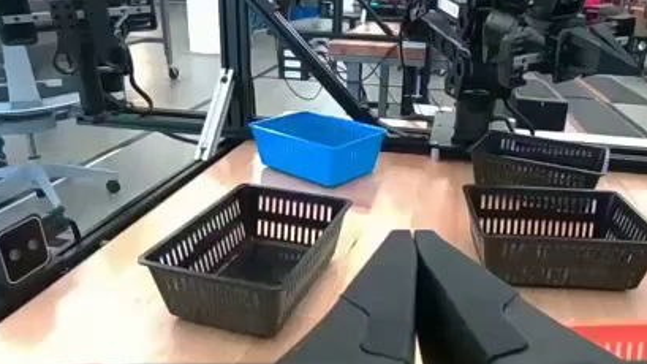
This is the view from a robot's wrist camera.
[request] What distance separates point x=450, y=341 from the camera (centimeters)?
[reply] 7.6 centimeters
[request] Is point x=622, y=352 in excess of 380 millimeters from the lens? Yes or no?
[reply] no
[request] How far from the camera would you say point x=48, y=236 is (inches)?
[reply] 18.2 inches
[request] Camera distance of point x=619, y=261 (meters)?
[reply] 0.414 meters
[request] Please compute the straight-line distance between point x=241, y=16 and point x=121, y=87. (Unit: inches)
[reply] 11.3 inches
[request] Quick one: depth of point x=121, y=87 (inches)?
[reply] 36.4 inches
